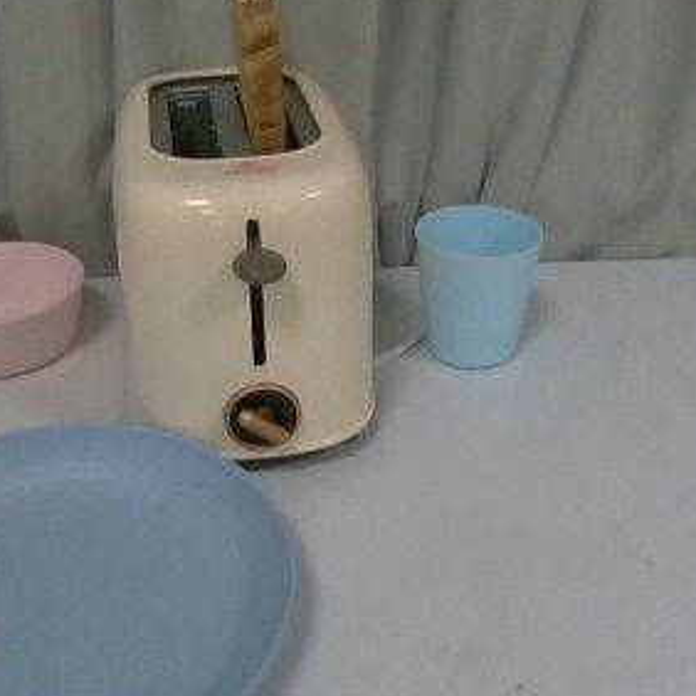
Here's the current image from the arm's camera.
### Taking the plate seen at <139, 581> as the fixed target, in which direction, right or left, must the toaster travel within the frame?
Left

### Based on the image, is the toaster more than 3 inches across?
Yes

